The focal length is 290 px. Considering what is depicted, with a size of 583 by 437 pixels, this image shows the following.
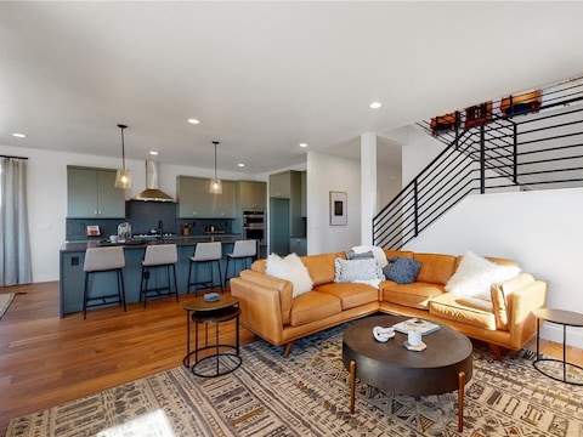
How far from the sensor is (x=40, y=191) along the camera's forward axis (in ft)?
21.6

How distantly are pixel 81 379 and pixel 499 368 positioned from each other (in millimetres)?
3549

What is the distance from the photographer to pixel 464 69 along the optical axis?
8.53 ft

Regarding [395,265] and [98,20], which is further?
[395,265]

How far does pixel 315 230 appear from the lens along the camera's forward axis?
6.05 meters

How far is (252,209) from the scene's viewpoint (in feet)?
27.8

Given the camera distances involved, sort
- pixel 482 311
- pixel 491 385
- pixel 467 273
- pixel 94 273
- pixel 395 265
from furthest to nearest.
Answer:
pixel 94 273 → pixel 395 265 → pixel 467 273 → pixel 482 311 → pixel 491 385

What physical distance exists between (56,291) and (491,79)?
7.39m

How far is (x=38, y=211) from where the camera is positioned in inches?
259

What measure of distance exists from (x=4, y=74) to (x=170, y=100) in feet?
4.62

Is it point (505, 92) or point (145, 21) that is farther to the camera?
point (505, 92)

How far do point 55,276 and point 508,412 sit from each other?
8.00 metres

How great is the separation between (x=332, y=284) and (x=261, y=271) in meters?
0.94

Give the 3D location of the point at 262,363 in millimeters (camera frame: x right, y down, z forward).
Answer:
(-230, 1319, 2687)

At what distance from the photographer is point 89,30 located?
2367 mm

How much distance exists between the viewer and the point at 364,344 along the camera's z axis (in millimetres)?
2028

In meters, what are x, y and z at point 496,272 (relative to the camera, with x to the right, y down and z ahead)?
(2.14, 0.56, 2.74)

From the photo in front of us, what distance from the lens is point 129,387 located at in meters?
2.44

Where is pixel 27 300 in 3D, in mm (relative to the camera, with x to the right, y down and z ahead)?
(-4107, 1301, 5212)

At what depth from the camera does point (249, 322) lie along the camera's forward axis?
311cm

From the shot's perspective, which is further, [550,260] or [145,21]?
[550,260]

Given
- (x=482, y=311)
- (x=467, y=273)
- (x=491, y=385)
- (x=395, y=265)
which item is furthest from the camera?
(x=395, y=265)

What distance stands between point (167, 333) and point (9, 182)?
5.04 metres
